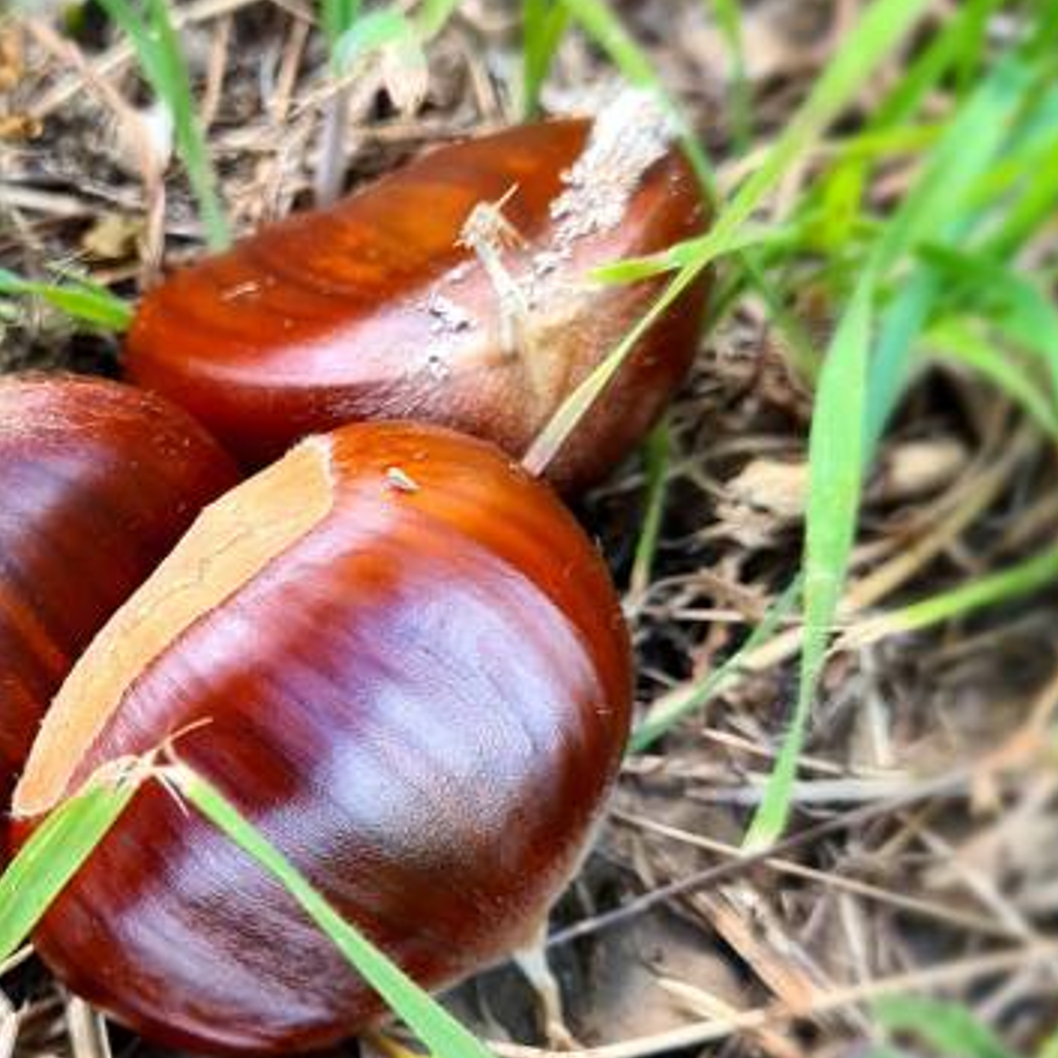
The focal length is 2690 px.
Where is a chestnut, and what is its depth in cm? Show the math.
Location: (340, 735)
Endpoints: (118, 1017), (537, 484)
Apparent size = √((537 − 118)² + (1017 − 484)²) = 678 px
Actual size ≈ 3.0 cm
Depth = focal length × actual size / apparent size = 2690 × 3.0 / 678 = 11.9 cm
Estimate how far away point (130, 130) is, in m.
0.155
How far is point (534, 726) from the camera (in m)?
0.121
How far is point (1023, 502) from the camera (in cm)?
16.7
